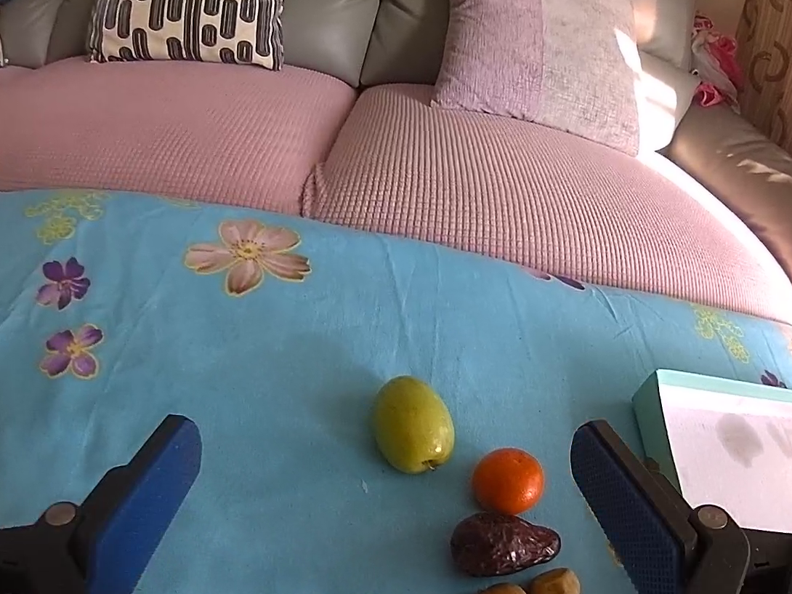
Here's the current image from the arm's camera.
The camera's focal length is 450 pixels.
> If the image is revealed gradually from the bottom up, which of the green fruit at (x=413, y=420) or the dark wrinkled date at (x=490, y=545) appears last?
The green fruit.
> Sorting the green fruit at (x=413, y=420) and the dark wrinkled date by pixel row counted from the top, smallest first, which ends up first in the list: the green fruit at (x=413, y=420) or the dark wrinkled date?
The green fruit.
